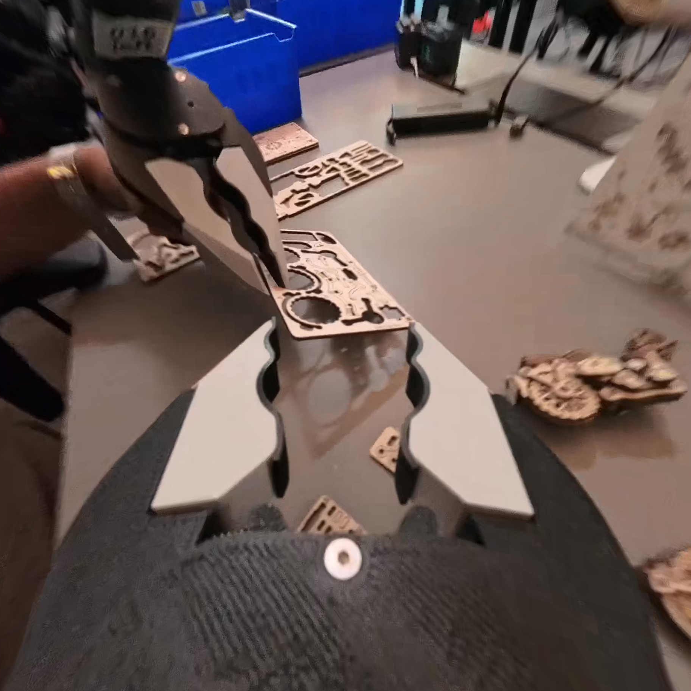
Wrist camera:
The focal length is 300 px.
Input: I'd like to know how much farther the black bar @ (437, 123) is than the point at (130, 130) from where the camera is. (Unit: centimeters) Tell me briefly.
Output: by 23.8 centimeters
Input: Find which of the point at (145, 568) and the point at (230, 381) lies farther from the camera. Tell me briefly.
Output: The point at (230, 381) lies farther out.
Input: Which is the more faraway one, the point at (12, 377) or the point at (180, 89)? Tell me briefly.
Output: The point at (12, 377), I'd say.
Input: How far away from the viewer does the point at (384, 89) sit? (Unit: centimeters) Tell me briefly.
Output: Somewhere near 53.8 centimeters.
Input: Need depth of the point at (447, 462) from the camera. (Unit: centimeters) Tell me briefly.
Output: 7.0 centimeters or so.
